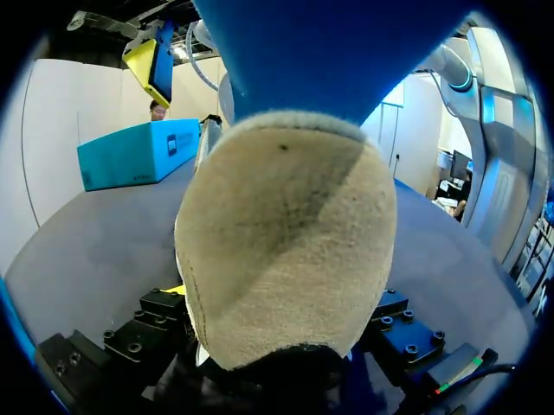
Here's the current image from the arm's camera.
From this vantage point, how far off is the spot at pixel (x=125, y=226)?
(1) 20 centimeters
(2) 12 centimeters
(1) 20 centimeters

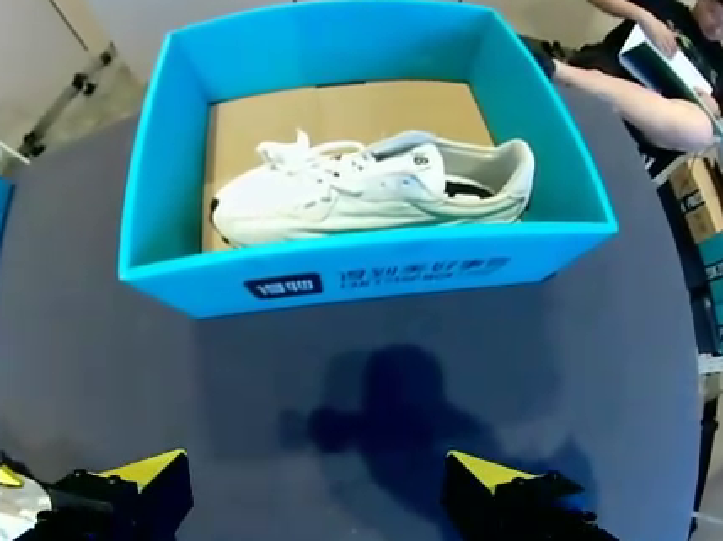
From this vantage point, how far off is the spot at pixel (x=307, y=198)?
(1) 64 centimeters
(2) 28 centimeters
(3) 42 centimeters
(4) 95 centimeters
(2) 28 centimeters

